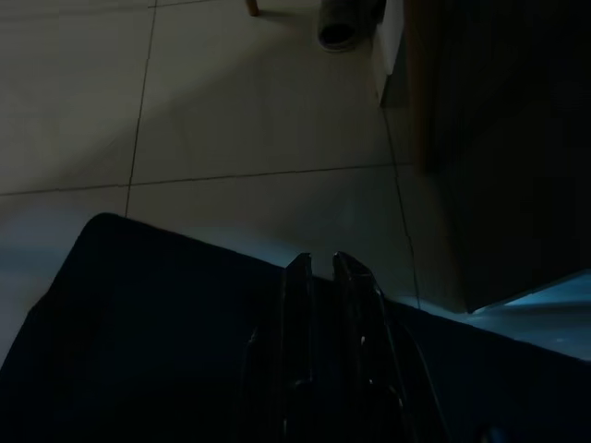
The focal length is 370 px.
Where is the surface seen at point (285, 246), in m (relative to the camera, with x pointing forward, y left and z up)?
(0.747, 0.023, -0.047)

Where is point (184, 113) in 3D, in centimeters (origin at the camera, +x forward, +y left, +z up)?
(88.1, 26.8, 25.9)

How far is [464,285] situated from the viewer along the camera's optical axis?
2.117ft

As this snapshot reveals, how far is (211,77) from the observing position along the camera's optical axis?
0.919m

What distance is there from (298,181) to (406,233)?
25.0 centimetres

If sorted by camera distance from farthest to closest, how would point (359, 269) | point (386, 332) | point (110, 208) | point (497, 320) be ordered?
point (110, 208) > point (497, 320) > point (359, 269) > point (386, 332)

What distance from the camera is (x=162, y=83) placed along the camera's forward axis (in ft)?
3.027

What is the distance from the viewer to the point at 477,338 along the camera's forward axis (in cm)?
61.3

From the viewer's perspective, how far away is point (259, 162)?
826mm

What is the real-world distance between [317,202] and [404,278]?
233mm

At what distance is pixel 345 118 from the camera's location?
0.854 m

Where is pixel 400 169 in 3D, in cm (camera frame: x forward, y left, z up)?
(79.9, -22.0, 11.5)

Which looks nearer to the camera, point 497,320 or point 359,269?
point 359,269

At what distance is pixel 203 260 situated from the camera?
0.750m

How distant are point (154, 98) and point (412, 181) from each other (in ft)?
2.100

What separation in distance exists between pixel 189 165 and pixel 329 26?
48.0 cm

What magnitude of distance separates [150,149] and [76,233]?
243 millimetres

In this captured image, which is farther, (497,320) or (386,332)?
(497,320)

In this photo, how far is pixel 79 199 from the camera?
2.667 ft

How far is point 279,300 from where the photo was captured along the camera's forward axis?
0.080m

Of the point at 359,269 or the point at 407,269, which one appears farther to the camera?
the point at 407,269

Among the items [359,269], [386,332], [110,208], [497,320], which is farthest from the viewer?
[110,208]

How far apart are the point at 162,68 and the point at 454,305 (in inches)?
34.24
